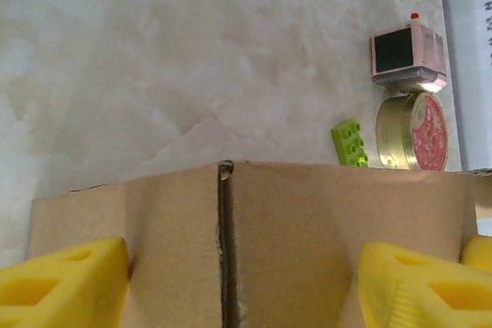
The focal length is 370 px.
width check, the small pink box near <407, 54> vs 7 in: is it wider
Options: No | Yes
No
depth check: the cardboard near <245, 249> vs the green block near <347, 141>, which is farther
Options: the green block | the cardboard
the green block
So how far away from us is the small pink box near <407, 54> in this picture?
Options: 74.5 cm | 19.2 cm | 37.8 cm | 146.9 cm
37.8 cm
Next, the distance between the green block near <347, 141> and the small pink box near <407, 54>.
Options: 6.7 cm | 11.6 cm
11.6 cm
